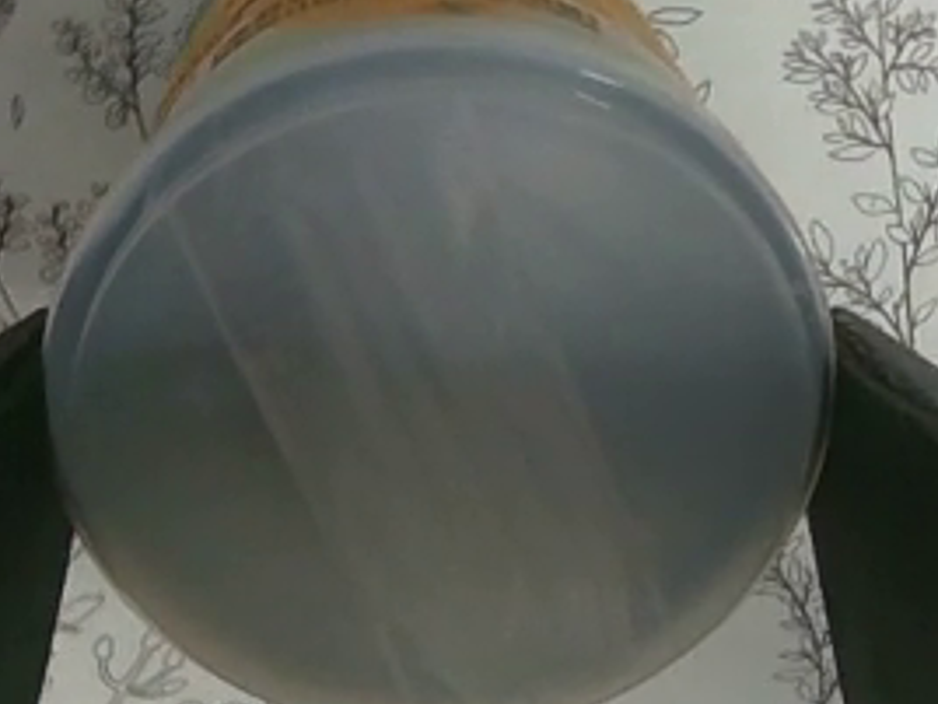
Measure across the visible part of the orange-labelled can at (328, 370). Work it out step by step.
Physical size ≈ 7.0 cm
Edge pixels: (91, 548), (694, 98)
Apparent size = √((694 − 91)² + (548 − 98)²) = 752 px
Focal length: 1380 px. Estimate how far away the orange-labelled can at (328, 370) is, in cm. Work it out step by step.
Depth = focal length × physical size ÷ apparent size = 1380 × 7.0 ÷ 752 = 12.8 cm
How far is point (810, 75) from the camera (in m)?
0.212
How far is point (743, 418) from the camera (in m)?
0.127
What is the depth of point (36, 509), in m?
0.125
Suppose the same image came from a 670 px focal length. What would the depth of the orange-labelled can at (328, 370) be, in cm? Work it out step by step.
Depth = focal length × physical size ÷ apparent size = 670 × 7.0 ÷ 752 = 6.2 cm
